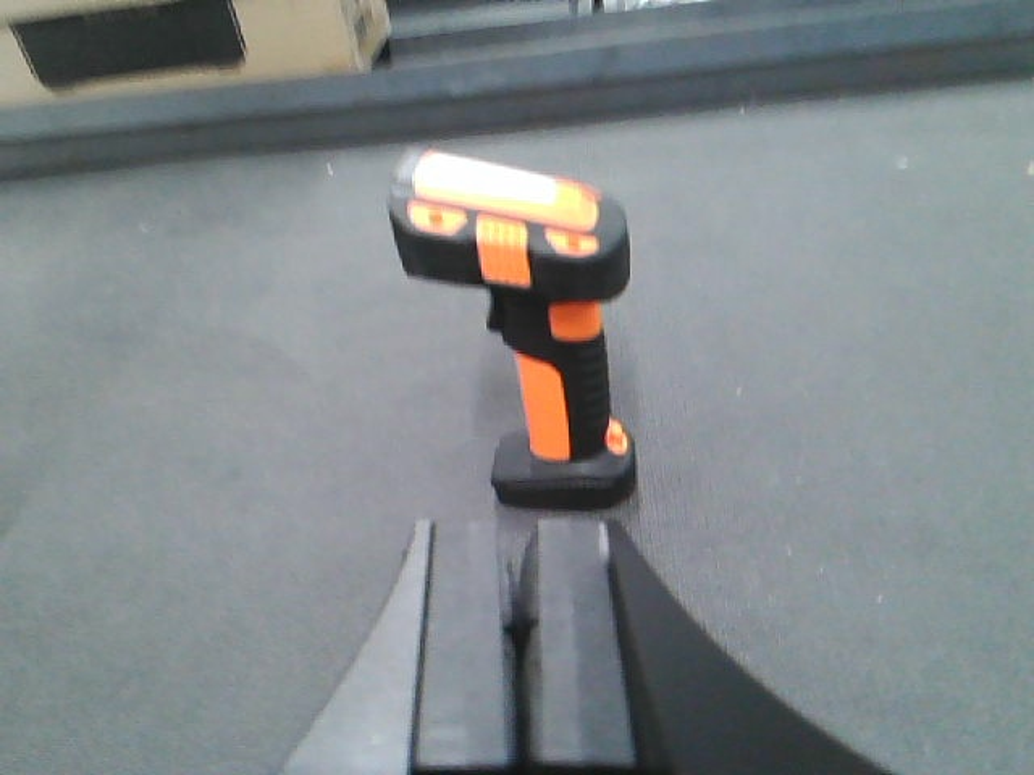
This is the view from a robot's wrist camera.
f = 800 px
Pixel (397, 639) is 9.5 inches above the table.
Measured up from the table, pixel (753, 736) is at 9.7 inches.
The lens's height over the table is 12.5 inches.
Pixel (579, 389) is 2.8 inches above the table.
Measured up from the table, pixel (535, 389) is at 2.9 inches.
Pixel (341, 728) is 9.7 inches above the table.
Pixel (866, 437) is 0.0 inches above the table.
